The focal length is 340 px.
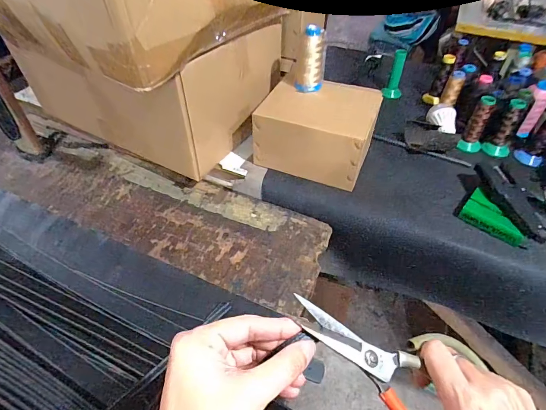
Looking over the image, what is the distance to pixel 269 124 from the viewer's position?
695 millimetres

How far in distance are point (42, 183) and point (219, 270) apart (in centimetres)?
52.2

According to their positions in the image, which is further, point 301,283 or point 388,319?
point 388,319

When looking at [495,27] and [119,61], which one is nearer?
[119,61]

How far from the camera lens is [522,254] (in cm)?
63.6

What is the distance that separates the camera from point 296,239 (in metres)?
0.69

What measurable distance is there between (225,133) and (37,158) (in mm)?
514

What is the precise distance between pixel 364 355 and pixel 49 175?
0.87 metres

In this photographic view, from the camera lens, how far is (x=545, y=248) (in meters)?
0.61

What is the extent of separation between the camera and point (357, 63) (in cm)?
124.3

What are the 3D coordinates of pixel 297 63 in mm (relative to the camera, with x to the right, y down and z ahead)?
(55, -314, 751)

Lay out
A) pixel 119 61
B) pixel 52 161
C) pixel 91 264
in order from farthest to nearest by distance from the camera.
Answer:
1. pixel 52 161
2. pixel 91 264
3. pixel 119 61

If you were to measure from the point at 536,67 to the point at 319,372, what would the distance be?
1041 millimetres

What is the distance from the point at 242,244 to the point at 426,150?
1.617ft

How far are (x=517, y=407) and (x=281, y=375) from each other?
16.4cm

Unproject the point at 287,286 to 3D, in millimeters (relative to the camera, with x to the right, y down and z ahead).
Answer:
(26, 147, 611)

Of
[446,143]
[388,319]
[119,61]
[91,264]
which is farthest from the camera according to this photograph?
[388,319]

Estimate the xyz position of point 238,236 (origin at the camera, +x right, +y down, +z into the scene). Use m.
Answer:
(-0.071, 0.065, 0.697)

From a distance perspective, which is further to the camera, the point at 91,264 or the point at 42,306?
the point at 91,264

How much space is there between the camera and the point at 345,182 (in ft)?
2.32

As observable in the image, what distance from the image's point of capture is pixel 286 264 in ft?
2.12

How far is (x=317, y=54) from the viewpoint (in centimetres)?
73.7

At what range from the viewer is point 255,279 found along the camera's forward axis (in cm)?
62.7
